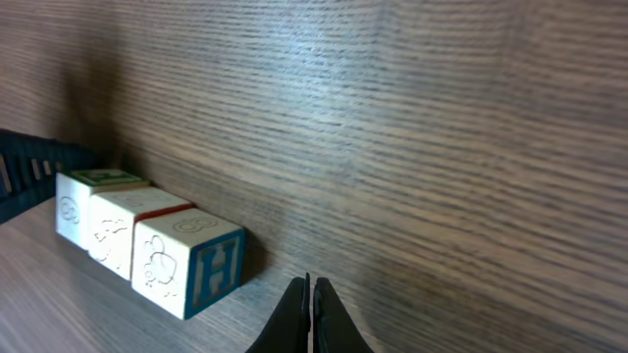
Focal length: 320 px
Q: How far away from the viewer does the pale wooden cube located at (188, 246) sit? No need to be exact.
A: The pale wooden cube located at (188, 246) sits about 11 centimeters away.
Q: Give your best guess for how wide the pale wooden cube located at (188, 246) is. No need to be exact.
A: Just about 4 centimeters.
